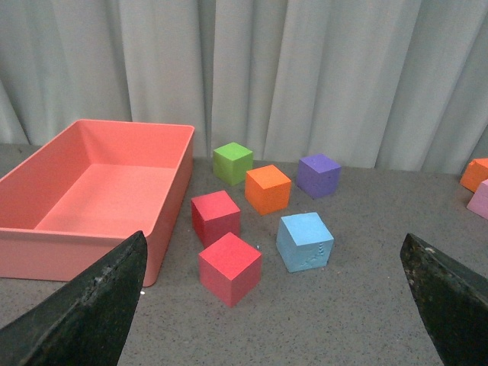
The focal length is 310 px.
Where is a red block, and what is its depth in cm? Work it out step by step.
Pixel: (229, 267)
Edges: (208, 289), (251, 246)
Apparent span = sqrt((251 - 208)^2 + (289 - 246)^2) = 61 px
Physical span: about 8.1 cm
Distance = focal length * physical span / apparent span = 310 * 8.1 / 61 = 41.2 cm
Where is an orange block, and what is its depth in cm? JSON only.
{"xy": [268, 190], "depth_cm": 52.7}
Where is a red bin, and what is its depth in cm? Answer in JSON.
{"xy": [169, 221], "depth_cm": 46.7}
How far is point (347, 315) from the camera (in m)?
0.395
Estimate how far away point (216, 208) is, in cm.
47.0
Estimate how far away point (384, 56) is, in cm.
57.5
